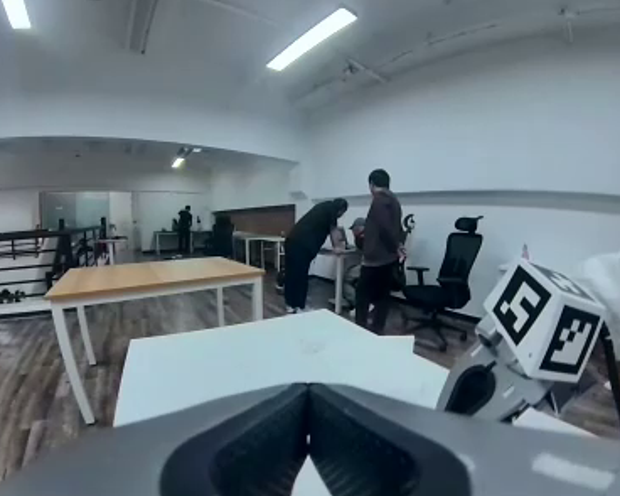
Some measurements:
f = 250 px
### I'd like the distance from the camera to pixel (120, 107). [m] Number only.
2.24

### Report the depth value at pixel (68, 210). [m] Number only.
3.54

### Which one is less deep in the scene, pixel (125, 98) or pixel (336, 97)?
pixel (125, 98)

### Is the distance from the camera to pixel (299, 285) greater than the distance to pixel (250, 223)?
No

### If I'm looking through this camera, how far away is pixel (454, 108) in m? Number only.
2.20

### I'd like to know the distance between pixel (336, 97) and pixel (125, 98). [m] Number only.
2.67

